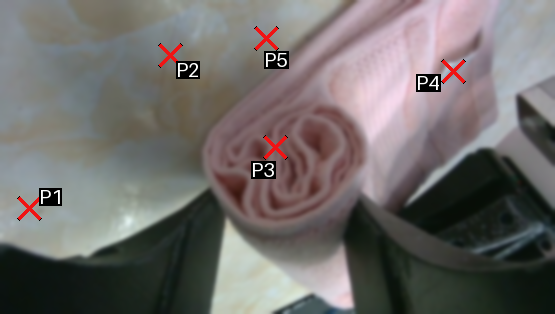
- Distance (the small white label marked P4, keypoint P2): 17.8 centimetres.
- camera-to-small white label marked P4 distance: 20.1 centimetres.
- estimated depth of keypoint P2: 10.7 centimetres.
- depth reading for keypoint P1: 10.8 centimetres.
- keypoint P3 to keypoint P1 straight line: 8.8 centimetres.
